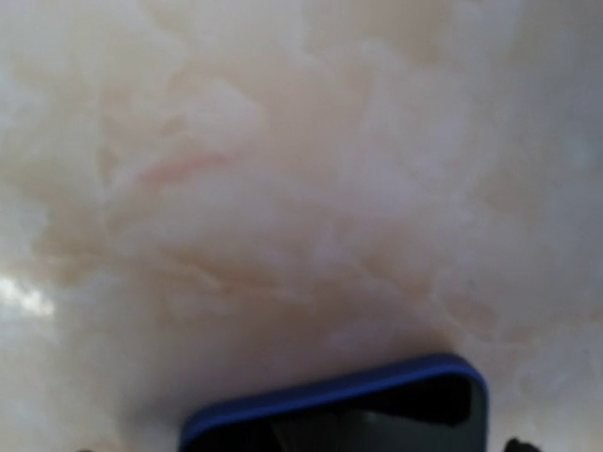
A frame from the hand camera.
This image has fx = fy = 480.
A string stretched from the spot at pixel (58, 289) to the spot at pixel (468, 421) would measure 10.0 cm.
From where the picture was taken, the spot at pixel (69, 36) is about 8.1 cm away.
The camera's distance to the spot at pixel (376, 434) comes out to 10.5 cm.
The scene depth at the spot at pixel (155, 212) is 9.1 cm.
The range from the camera to the spot at pixel (351, 234) is 9.9 cm.
The spot at pixel (58, 289) is at a depth of 9.2 cm.
